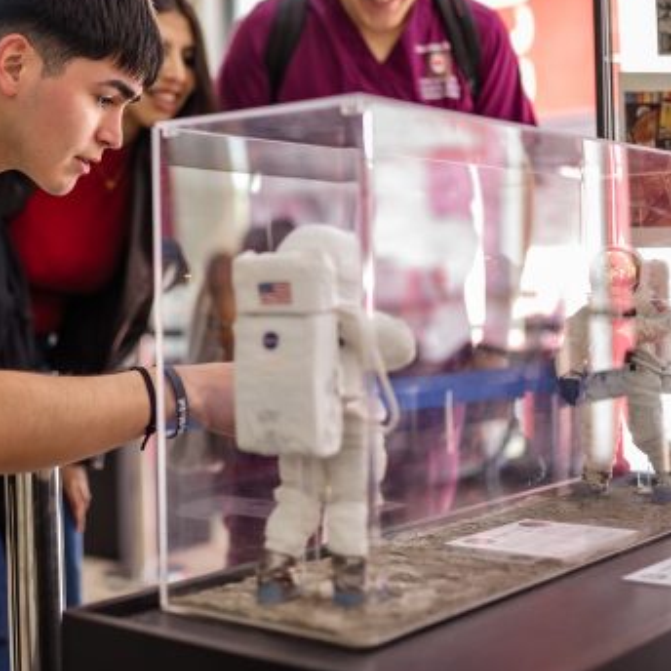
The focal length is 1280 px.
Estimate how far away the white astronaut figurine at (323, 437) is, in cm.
104.6
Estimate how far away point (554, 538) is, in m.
1.342
